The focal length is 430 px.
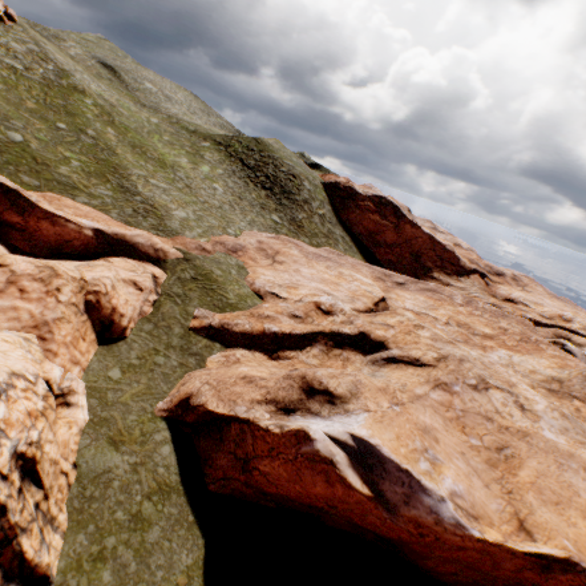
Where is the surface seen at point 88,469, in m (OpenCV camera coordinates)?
(-8.53, 7.31, 16.88)

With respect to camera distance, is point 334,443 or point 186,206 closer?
point 334,443

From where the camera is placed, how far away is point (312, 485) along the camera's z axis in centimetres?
1761

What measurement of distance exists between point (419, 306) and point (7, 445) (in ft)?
126

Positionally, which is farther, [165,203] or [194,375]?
[165,203]

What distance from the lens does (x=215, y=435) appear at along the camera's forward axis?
66.2 feet

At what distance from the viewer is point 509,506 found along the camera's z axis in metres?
19.8

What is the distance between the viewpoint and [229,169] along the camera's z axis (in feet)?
172

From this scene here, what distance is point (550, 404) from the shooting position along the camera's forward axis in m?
31.1

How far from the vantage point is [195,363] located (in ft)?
80.7

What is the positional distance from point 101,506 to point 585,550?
771 inches

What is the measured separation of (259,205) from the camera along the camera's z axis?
4938 cm

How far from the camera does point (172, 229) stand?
33.5 meters

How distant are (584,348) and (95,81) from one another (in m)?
65.5

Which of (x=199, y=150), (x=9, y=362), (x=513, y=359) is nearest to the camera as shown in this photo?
(x=9, y=362)

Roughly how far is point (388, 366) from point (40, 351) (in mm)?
19804

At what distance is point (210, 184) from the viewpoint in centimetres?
4642

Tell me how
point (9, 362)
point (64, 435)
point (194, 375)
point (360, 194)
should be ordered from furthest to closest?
point (360, 194), point (194, 375), point (64, 435), point (9, 362)

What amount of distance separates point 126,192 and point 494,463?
32.0 m

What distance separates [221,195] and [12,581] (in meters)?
39.2

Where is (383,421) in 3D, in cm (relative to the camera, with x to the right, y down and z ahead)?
(398, 582, 1979)

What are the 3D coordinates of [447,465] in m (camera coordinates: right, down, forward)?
(6.69, 7.62, 19.61)

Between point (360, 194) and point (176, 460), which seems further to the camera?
point (360, 194)
